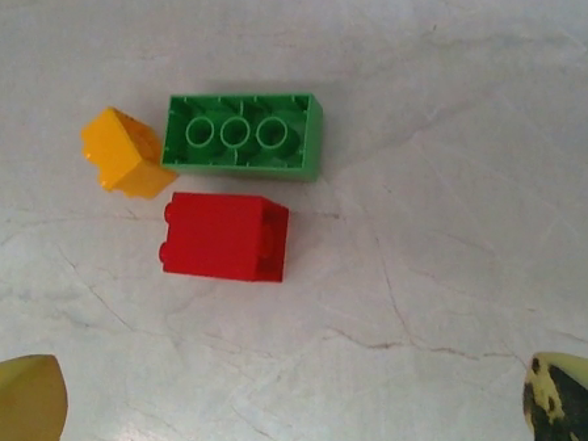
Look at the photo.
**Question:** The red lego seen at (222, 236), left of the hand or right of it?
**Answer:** Left, judging by the image.

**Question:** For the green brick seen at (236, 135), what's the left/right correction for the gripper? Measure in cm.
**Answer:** I'd say 2 cm to the left.

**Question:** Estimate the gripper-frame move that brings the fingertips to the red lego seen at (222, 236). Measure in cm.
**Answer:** Go 3 cm to the left, 3 cm down and 10 cm forward.

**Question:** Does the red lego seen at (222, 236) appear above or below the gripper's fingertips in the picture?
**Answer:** In the picture, the red lego seen at (222, 236) is above the gripper's fingertips.

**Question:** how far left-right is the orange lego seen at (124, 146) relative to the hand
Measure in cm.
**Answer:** Should be 7 cm to the left.

